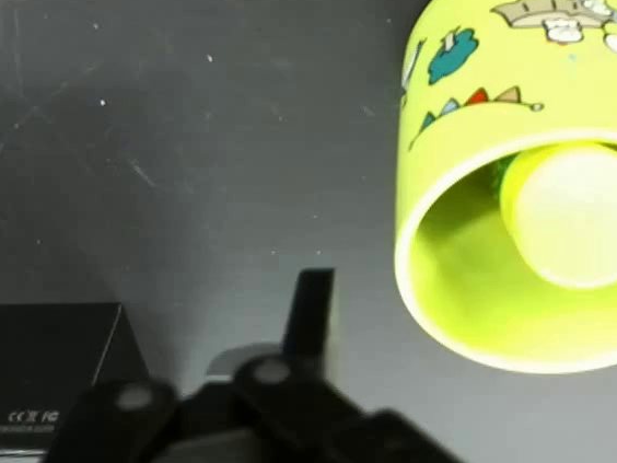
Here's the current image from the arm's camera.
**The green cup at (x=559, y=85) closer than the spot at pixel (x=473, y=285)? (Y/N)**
Y

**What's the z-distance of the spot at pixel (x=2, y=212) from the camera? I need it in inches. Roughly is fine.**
14 in

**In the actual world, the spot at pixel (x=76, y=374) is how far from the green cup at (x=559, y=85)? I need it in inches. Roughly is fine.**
10 in

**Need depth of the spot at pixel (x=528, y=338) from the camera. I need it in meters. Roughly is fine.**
0.23 m

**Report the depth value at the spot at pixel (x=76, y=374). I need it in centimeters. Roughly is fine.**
35 cm

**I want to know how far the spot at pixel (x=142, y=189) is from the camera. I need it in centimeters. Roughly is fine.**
33 cm

